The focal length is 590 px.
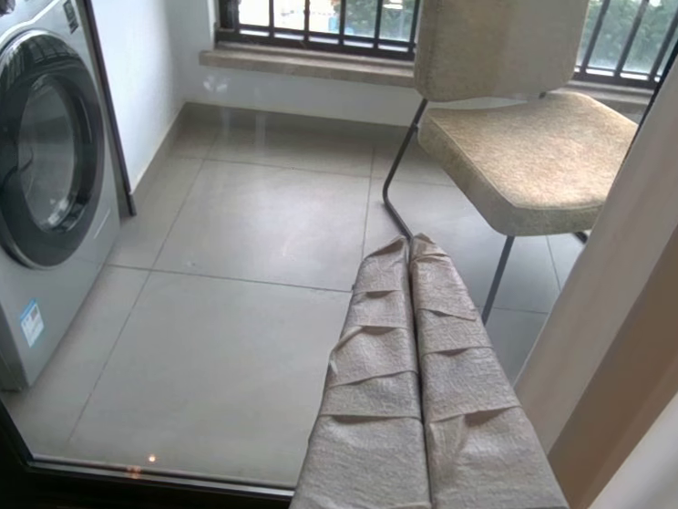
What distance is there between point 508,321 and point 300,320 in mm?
527

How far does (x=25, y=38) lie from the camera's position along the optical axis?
107.0 centimetres

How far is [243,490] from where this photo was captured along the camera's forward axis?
3.413 feet

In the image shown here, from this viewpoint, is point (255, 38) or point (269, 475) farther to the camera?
point (255, 38)

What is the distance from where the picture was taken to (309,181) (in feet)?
5.953

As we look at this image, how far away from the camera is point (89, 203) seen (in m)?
1.338

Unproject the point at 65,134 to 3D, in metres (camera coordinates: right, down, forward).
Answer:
(-0.555, -0.242, 1.243)

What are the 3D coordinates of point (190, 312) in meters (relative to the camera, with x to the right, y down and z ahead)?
(-0.354, 0.143, 1.442)

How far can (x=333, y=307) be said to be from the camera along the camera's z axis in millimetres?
1477

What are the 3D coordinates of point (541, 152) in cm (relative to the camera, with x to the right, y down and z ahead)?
(48.5, -23.9, 141.1)

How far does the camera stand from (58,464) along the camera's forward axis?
1.061m

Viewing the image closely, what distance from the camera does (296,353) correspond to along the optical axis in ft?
4.509

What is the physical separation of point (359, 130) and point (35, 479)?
137.2 centimetres

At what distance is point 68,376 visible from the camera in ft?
4.263

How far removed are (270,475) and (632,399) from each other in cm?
84.0

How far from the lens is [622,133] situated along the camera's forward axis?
4.806ft

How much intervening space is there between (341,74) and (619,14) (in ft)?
2.800

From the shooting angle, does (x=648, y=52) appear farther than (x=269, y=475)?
Yes

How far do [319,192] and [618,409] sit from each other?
1.360 meters

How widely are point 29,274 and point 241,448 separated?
537mm
